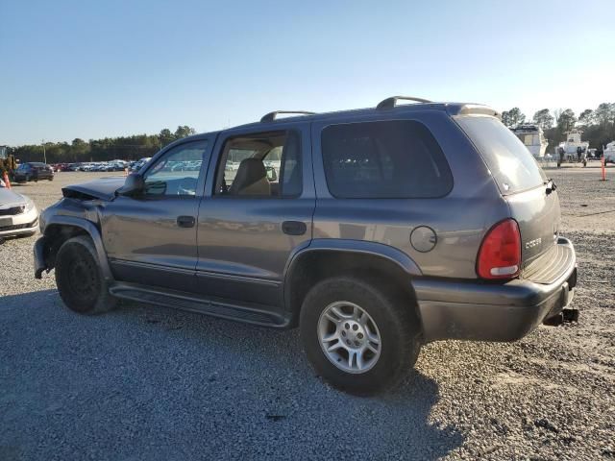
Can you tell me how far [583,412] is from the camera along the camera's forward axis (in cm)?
305

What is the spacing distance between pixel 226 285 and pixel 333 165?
4.44 feet

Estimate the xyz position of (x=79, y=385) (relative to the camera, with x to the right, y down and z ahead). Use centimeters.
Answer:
(-168, 114, 360)

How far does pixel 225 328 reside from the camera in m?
4.75

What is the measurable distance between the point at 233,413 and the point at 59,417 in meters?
1.13

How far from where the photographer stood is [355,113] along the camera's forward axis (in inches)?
138

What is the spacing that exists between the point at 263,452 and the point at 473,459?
3.77 feet

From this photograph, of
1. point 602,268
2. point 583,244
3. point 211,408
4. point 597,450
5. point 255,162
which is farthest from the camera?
point 583,244

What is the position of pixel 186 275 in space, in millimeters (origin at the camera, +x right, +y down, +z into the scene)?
(-1052, 390, 4262)

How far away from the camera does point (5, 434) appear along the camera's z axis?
2990 millimetres

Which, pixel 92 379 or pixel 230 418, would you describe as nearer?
pixel 230 418

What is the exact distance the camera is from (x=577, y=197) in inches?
624

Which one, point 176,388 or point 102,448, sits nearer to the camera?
point 102,448

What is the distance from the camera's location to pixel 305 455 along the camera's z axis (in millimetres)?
2729

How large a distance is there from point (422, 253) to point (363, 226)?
43cm

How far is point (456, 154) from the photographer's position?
300 cm

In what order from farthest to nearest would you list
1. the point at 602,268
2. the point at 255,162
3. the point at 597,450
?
the point at 602,268
the point at 255,162
the point at 597,450

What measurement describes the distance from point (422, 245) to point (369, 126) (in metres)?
0.95

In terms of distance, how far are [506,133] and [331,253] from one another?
159cm

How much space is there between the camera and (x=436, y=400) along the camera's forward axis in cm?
331

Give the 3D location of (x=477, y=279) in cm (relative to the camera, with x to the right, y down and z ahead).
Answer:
(101, 29, 290)

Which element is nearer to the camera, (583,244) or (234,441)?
(234,441)

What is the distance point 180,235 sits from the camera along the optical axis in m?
4.26
